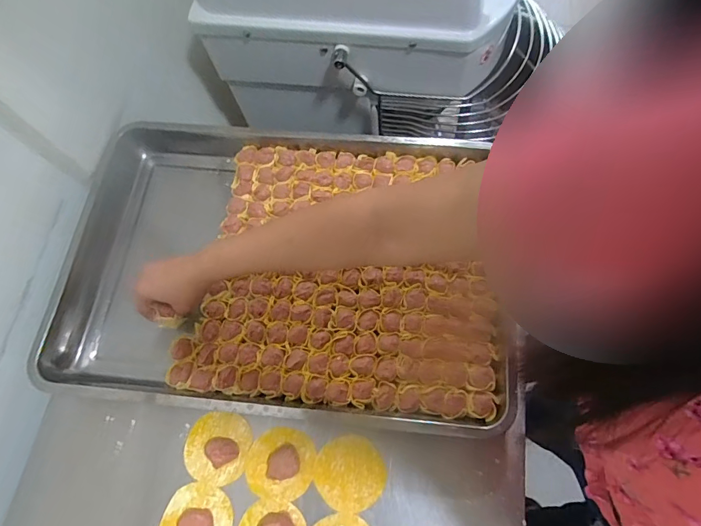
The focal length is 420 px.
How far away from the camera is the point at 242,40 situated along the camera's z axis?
69.2 centimetres

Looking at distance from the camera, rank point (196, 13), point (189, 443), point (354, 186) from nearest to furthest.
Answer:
point (189, 443)
point (354, 186)
point (196, 13)

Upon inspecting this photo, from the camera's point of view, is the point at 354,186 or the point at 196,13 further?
the point at 196,13

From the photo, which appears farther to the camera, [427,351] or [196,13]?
[196,13]

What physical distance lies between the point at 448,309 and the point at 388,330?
0.082 meters

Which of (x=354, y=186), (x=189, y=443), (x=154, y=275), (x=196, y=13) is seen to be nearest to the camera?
(x=154, y=275)

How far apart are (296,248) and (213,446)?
0.277 metres

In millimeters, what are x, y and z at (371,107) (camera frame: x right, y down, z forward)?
(42, -293, 789)

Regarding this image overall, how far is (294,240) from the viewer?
39.4cm

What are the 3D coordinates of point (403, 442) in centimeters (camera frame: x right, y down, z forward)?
(6.5, 21.8, 50.5)

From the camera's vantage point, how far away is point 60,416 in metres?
0.711

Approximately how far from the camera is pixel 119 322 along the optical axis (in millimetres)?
754

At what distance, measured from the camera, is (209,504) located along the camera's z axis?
0.504 meters

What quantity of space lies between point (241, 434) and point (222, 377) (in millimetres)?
77

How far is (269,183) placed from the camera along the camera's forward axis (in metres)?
0.618

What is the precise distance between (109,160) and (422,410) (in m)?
0.588

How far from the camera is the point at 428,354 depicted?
512mm

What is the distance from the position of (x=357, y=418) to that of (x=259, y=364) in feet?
0.461

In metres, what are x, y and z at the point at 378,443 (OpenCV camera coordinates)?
(0.034, 0.219, 0.507)

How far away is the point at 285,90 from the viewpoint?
792 mm

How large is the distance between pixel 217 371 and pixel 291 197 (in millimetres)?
255

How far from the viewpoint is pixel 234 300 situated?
55.8 cm

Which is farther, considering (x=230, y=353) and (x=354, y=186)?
(x=354, y=186)
